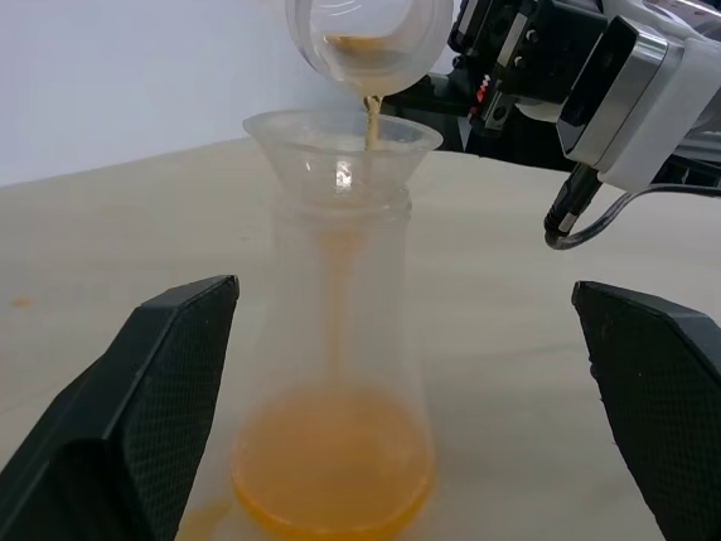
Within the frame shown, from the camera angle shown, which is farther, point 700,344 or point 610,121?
point 610,121

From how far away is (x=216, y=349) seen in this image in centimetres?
8.9

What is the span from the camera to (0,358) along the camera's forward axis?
264mm

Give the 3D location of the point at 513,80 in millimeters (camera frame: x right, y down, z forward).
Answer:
(52, -65, 165)

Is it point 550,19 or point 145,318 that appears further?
point 550,19

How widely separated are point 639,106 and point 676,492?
4.72 inches

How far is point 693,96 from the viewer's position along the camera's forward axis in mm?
143

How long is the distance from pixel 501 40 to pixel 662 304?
135 millimetres

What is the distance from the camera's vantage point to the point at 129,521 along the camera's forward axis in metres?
0.064

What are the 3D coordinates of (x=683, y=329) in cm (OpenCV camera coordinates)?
(4.7, 0.9, 7.0)

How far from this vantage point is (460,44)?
20.1cm

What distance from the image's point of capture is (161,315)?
0.072 meters

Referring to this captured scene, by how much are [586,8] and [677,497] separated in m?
0.147

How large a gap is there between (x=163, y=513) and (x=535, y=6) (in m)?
0.168

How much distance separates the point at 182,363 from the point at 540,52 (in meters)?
0.148

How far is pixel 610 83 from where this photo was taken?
0.149 metres

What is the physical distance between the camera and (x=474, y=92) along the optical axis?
0.643 feet

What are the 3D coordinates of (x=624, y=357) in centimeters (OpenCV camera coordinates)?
(4.4, 1.5, 8.2)

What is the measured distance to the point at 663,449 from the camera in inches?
2.80

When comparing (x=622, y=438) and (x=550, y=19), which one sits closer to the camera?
(x=622, y=438)
